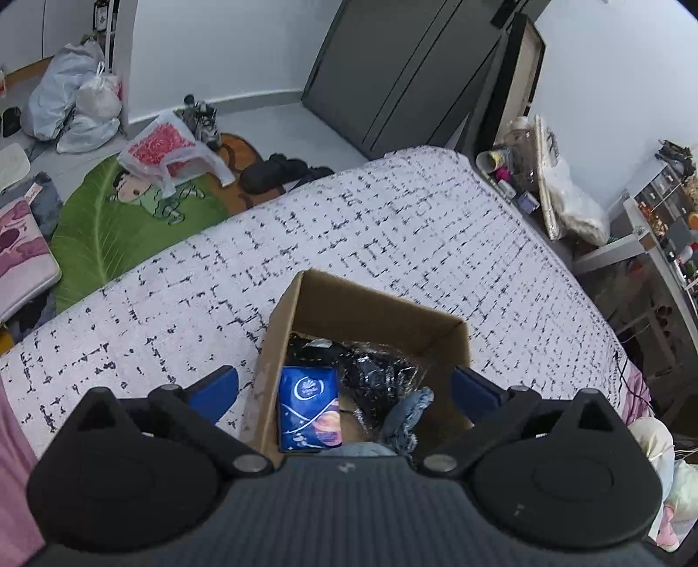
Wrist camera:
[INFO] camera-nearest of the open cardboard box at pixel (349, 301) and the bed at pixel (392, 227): open cardboard box
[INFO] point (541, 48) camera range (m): 0.696
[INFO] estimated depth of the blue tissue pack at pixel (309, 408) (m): 0.250
